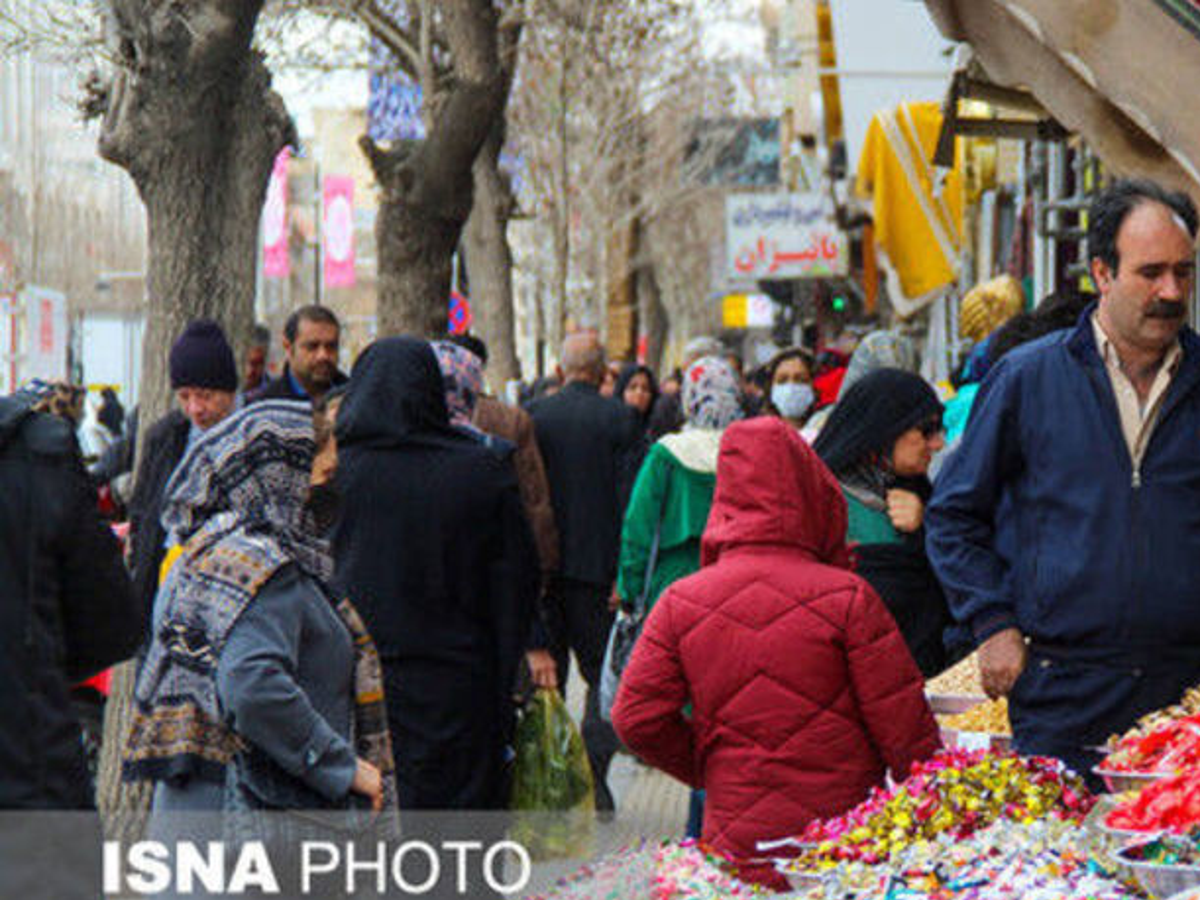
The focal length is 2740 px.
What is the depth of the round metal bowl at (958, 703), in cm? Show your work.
Edges: (927, 702), (989, 702)
Actual size ≈ 19.3 cm
Apparent size = 989 − 927 = 62 px
Depth = focal length × actual size ÷ apparent size = 2740 × 19.3 ÷ 62 = 852.9 cm
